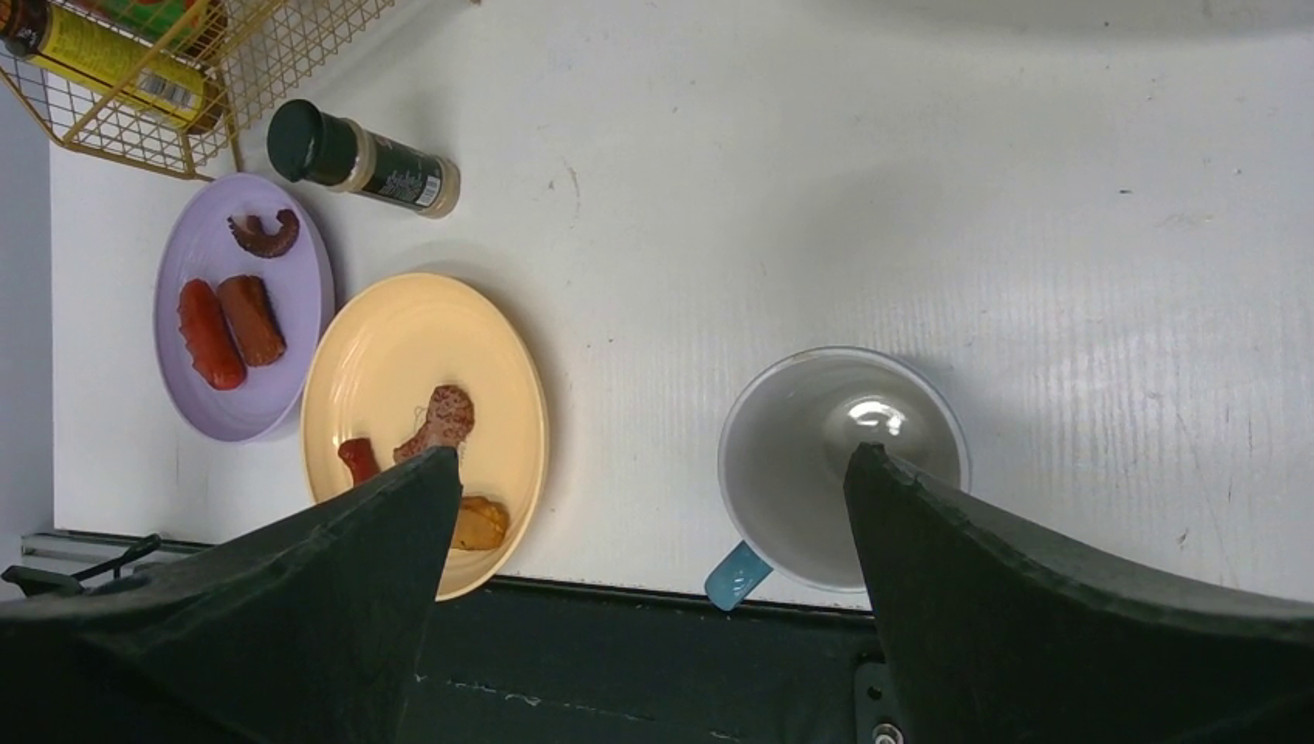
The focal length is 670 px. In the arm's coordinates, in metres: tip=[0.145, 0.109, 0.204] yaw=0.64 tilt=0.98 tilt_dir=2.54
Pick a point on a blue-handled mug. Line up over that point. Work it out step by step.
Blue-handled mug: pixel (786, 473)
Going straight down, the gripper lands at: (822, 425)
Error right in the picture: about -0.007 m
Error up in the picture: about -0.018 m
Picture right, in the arm's axes = (cos(yaw), sin(yaw)) = (cos(0.64), sin(0.64)) = (0.802, 0.597)
Picture up, in the arm's axes = (-sin(yaw), cos(yaw)) = (-0.597, 0.802)
Move = error right * picture right + error up * picture up = -0.007 * (0.802, 0.597) + (-0.018) * (-0.597, 0.802) = (0.005, -0.019) m
Goal = tip + move = (0.145, 0.109) + (0.005, -0.019) = (0.150, 0.090) m
Distance to move = sqrt(0.005^2 + (-0.019)^2) = 0.01965 m
Lined up already (within 0.02 m)? 0.01965 < 0.02, so yes
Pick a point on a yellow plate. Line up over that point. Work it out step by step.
Yellow plate: pixel (417, 337)
Going straight down, the gripper lands at: (822, 425)
Error right in the picture: about -0.263 m
Error up in the picture: about 0.051 m
Picture right, in the arm's axes = (cos(yaw), sin(yaw)) = (cos(0.64), sin(0.64)) = (0.802, 0.597)
Picture up, in the arm's axes = (-sin(yaw), cos(yaw)) = (-0.597, 0.802)
Move = error right * picture right + error up * picture up = -0.263 * (0.802, 0.597) + 0.051 * (-0.597, 0.802) = (-0.241, -0.116) m
Goal = tip + move = (0.145, 0.109) + (-0.241, -0.116) = (-0.096, -0.007) m
Distance to move = sqrt((-0.241)^2 + (-0.116)^2) = 0.267 m
Lined up already (within 0.02 m)? 0.267 >= 0.02, so no
